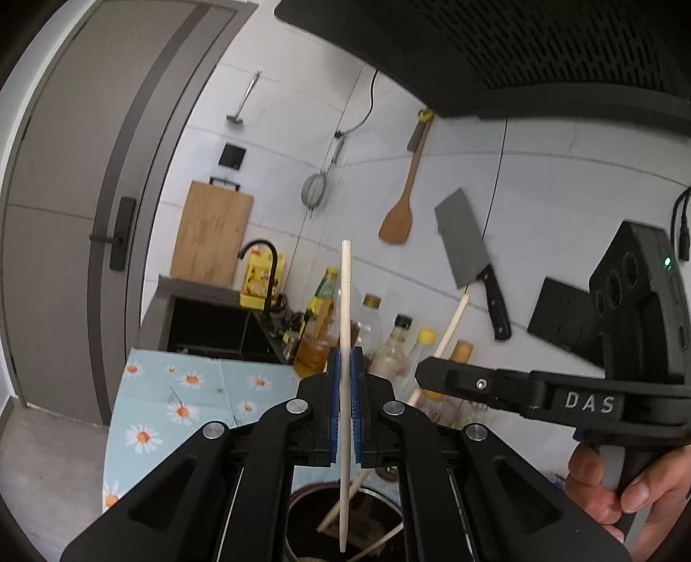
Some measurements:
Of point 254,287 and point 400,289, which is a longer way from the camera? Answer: Point 254,287.
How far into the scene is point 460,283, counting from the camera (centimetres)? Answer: 45 cm.
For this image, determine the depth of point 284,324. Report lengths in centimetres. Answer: 86 cm.
